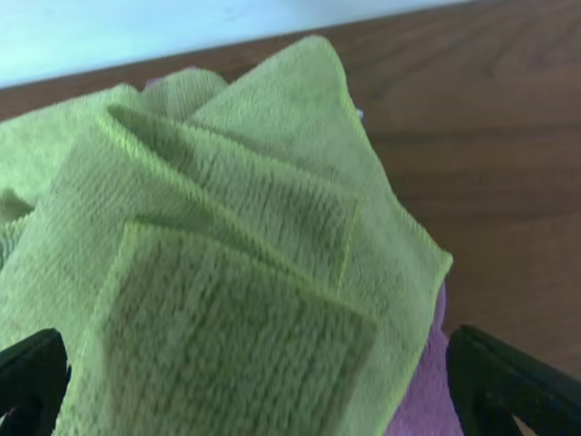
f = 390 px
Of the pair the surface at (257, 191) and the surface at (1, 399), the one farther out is the surface at (257, 191).
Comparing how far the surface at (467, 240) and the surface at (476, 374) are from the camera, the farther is the surface at (467, 240).
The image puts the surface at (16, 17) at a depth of 22.3 cm.
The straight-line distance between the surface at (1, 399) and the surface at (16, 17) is 24.8 cm.
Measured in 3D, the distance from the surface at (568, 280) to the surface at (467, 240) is 5.4 cm.
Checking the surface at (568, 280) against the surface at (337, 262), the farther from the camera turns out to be the surface at (568, 280).
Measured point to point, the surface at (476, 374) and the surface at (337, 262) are 7.1 cm apart.
